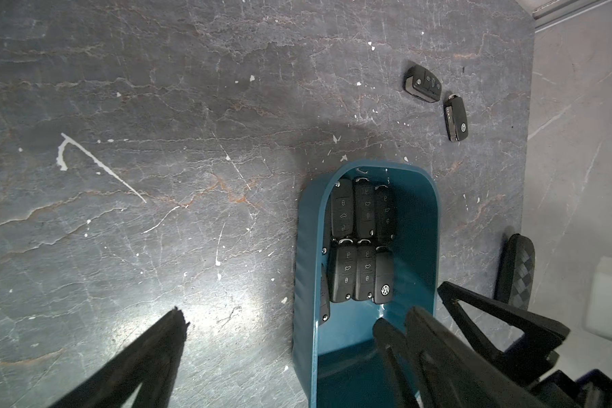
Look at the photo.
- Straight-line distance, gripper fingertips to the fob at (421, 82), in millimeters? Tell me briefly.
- It's 337mm.
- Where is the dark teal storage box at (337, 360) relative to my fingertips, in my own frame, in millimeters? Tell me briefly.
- 51mm to the right, 201mm down and 99mm forward, gripper frame.
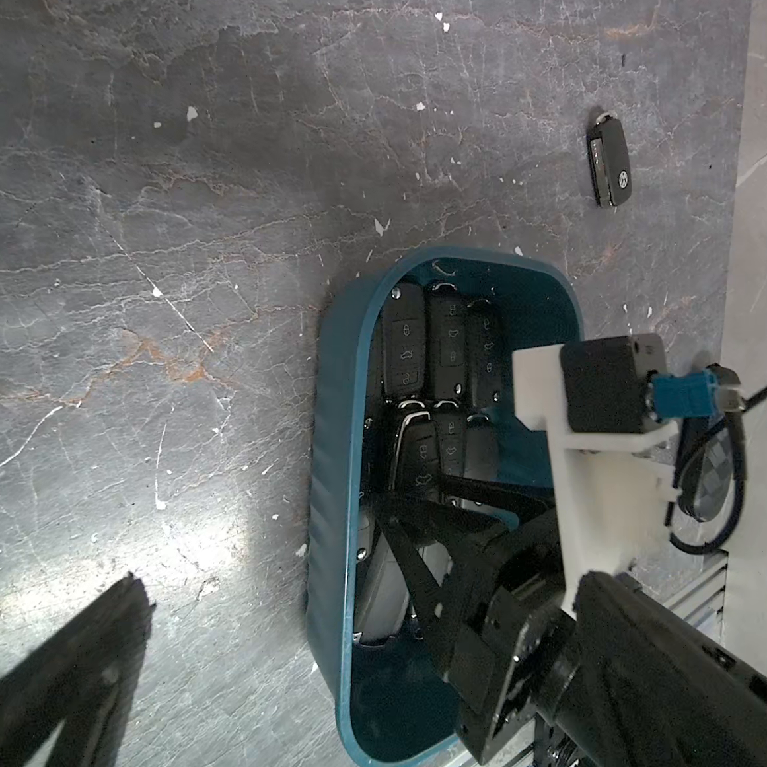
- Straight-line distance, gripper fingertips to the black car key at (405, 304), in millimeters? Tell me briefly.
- It's 177mm.
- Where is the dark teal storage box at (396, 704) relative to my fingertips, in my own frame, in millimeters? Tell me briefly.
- 19mm to the right, 188mm down and 78mm forward, gripper frame.
